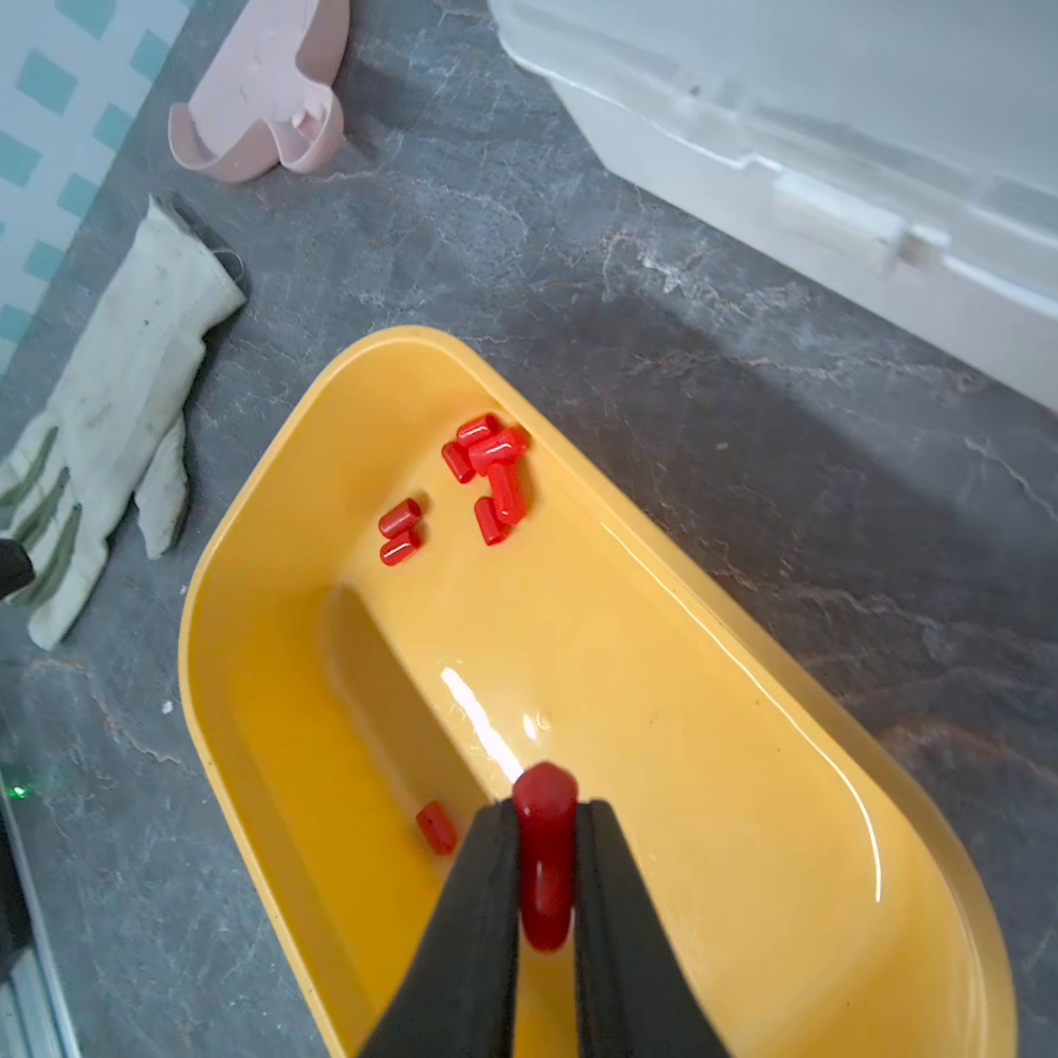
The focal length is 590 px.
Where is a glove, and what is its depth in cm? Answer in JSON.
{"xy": [95, 453], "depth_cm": 37.9}
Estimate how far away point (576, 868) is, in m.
0.08
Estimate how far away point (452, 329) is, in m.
0.27
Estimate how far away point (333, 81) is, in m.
0.34
